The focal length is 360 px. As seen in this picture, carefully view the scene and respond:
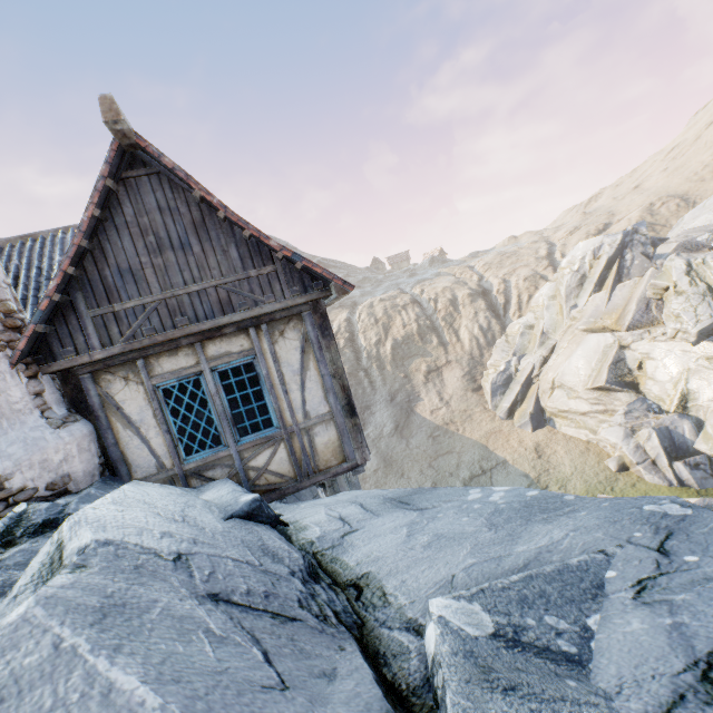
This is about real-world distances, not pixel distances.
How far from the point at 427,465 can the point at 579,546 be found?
74.0ft

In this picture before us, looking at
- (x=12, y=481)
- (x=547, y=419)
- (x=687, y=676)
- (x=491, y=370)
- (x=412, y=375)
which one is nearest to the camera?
(x=687, y=676)

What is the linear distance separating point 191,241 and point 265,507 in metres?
4.03

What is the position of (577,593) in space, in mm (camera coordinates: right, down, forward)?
(1506, 1612, 2428)

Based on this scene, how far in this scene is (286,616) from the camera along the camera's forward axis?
2.62 metres

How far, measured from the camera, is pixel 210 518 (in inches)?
151

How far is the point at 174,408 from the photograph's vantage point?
5625 millimetres

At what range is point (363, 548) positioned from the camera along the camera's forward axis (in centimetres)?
382

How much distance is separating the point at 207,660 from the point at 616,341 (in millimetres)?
27069

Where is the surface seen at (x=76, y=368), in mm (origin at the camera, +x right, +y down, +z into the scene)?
(-4120, 172, 5242)

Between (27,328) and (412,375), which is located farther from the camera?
(412,375)

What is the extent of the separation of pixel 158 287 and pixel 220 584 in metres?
4.31

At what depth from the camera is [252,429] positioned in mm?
5918

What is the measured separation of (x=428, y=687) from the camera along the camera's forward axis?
227 centimetres

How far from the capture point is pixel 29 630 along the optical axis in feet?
6.25

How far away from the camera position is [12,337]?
4.80m

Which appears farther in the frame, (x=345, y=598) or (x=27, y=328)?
(x=27, y=328)

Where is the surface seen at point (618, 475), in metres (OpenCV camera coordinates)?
(13.48, 6.09, 18.31)

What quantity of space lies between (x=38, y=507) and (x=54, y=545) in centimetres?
145

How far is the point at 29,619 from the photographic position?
6.38ft

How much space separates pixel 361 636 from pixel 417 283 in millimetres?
55755

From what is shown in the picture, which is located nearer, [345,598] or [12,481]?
[345,598]

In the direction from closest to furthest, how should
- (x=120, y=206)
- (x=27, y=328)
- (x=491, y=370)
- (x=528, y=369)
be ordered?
1. (x=27, y=328)
2. (x=120, y=206)
3. (x=528, y=369)
4. (x=491, y=370)
